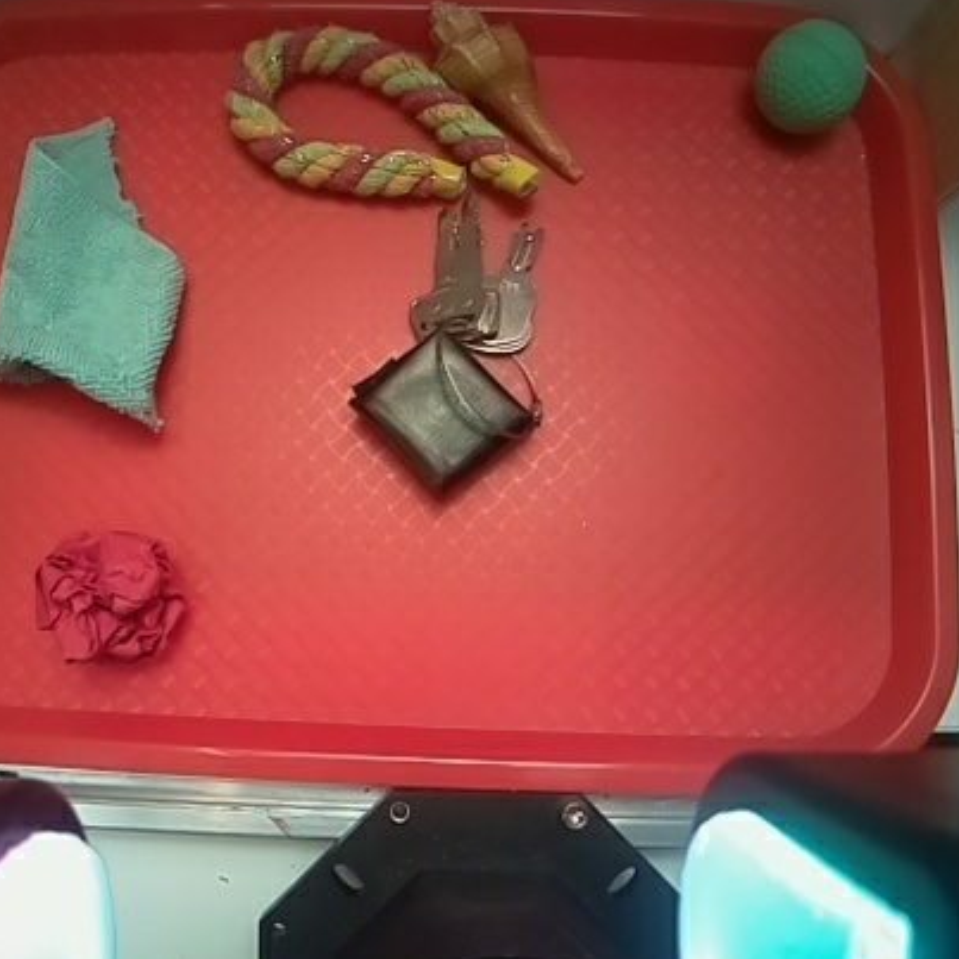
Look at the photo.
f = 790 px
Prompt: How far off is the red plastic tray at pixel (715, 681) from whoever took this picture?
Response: 286mm.

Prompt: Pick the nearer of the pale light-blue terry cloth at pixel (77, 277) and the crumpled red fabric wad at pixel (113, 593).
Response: The crumpled red fabric wad.

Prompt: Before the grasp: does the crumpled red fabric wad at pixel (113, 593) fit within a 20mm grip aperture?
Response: No.

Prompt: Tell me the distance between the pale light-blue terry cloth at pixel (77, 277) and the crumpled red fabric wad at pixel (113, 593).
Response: 130mm.

